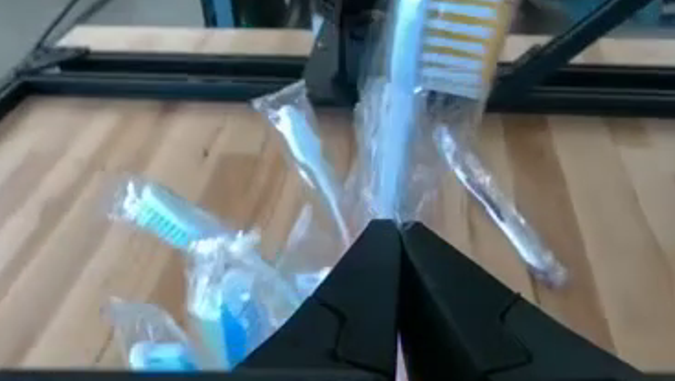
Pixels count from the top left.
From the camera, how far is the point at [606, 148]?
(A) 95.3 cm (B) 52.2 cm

(B)

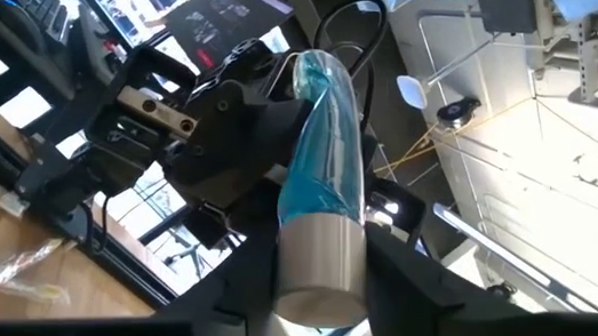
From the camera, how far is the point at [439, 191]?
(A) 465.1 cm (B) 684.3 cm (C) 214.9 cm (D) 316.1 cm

(A)

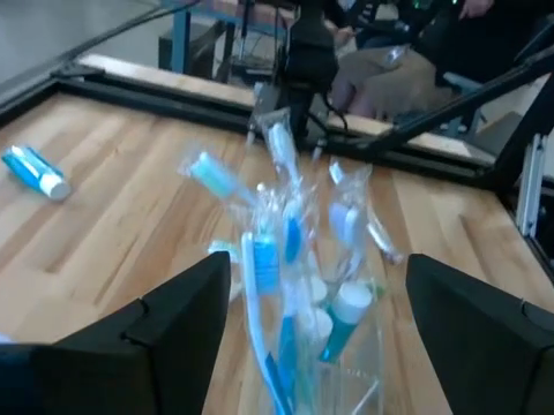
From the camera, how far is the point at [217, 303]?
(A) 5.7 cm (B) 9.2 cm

(B)

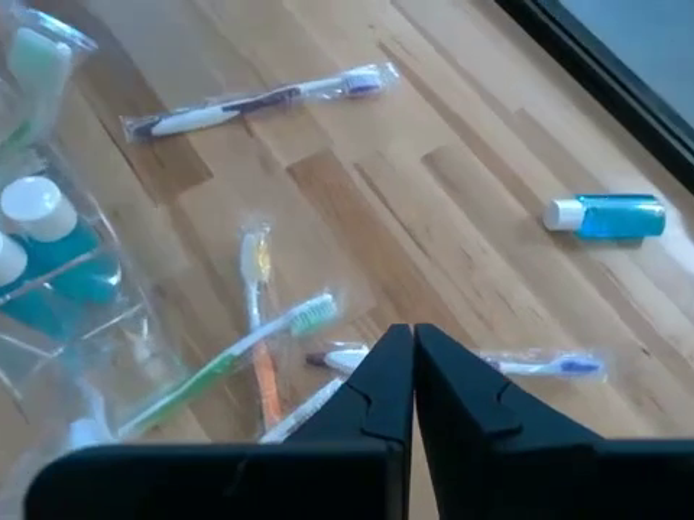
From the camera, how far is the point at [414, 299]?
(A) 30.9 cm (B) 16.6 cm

(A)

